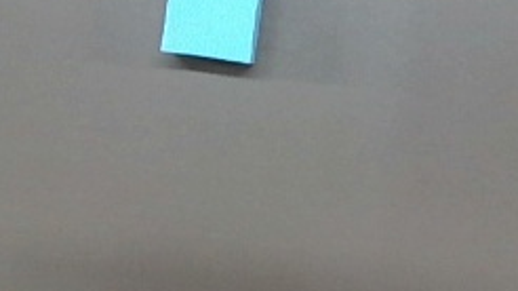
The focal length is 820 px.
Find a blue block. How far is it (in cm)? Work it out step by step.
Pixel: (213, 15)
Endpoints: (167, 7), (259, 19)
Size in pixels = √((259 - 167)² + (19 - 7)²) = 93 px
True size ≈ 6.3 cm
Depth = focal length · true size / size in pixels = 820 · 6.3 / 93 = 55.5 cm
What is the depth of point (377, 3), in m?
0.598
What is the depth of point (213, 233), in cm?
61.8
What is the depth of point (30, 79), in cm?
61.0
